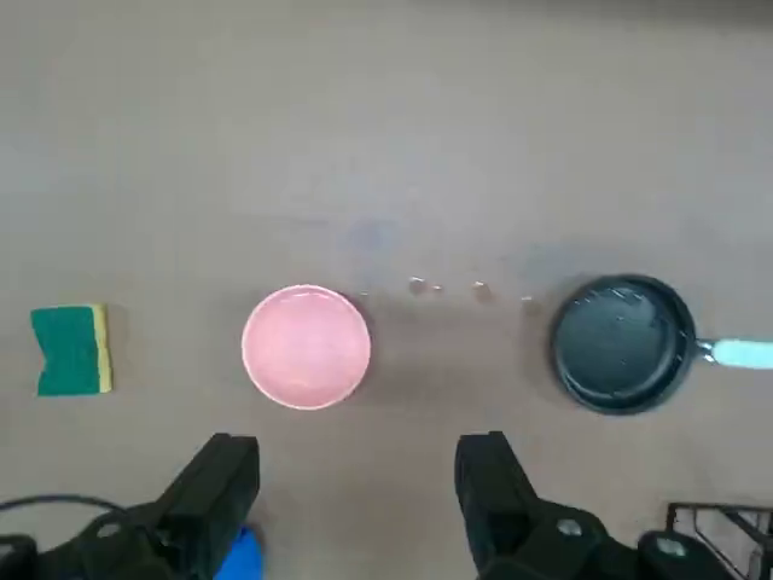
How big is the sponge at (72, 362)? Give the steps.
Actual size: about 10.7 cm
Edge pixels: (67, 305), (76, 395)
Size in the image = sqrt((76 - 67)^2 + (395 - 305)^2) = 90 px
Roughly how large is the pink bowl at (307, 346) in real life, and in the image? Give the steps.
Actual size: about 14.0 cm
Edge pixels: (242, 347), (371, 347)
Size in the image = 371 - 242 = 129 px
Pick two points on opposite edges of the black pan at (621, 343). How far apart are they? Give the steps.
Actual size: about 14.8 cm
Edge pixels: (634, 274), (674, 392)
Size in the image = sqrt((674 - 634)^2 + (392 - 274)^2) = 125 px
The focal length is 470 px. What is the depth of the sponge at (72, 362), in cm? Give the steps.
Depth = focal length * actual size / size in the image = 470 * 10.7 / 90 = 55.9 cm
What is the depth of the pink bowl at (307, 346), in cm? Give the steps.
Depth = focal length * actual size / size in the image = 470 * 14.0 / 129 = 51.0 cm
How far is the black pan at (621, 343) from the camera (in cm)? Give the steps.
Depth = focal length * actual size / size in the image = 470 * 14.8 / 125 = 55.6 cm
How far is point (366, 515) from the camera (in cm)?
57.5
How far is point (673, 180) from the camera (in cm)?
53.2
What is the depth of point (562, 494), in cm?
57.5
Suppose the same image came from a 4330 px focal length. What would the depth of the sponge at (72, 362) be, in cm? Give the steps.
Depth = focal length * actual size / size in the image = 4330 * 10.7 / 90 = 514.8 cm
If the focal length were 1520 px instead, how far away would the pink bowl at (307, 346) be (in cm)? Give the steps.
Depth = focal length * actual size / size in the image = 1520 * 14.0 / 129 = 165.0 cm
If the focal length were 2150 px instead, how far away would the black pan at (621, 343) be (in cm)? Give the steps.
Depth = focal length * actual size / size in the image = 2150 * 14.8 / 125 = 254.6 cm
